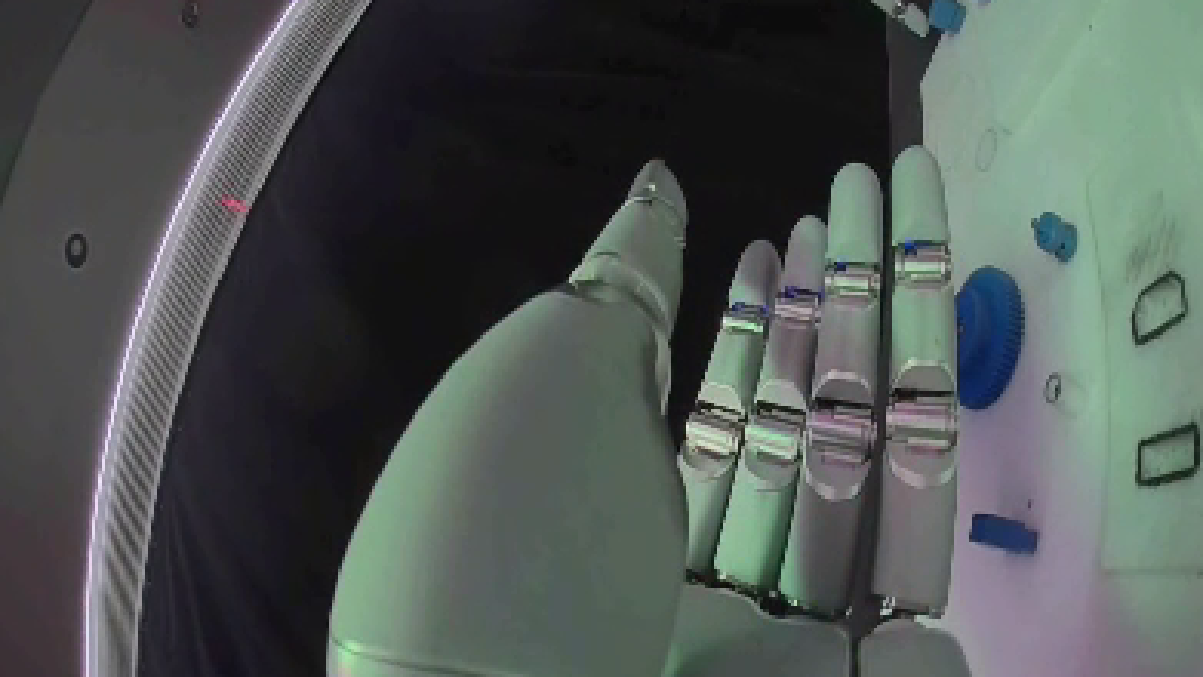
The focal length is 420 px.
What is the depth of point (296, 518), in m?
0.615
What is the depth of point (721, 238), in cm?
62.7
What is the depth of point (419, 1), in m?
0.921
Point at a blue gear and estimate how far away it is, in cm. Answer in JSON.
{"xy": [989, 306], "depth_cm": 16.3}
